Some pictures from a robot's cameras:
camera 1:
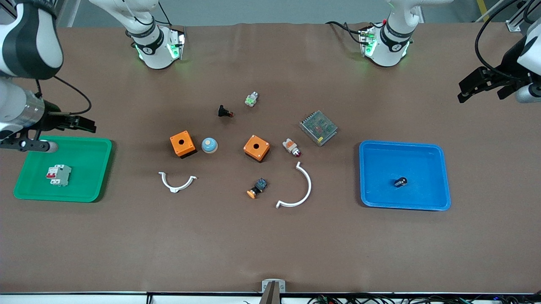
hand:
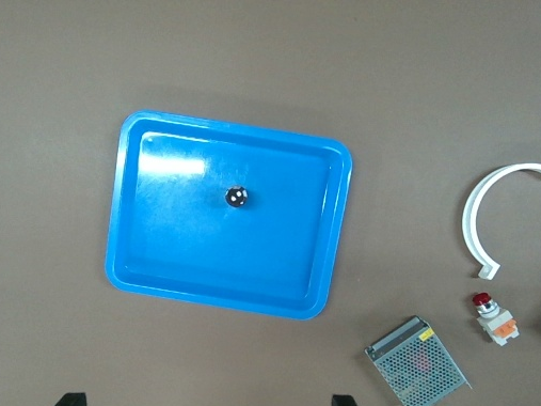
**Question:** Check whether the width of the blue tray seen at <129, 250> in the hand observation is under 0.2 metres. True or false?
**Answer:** False

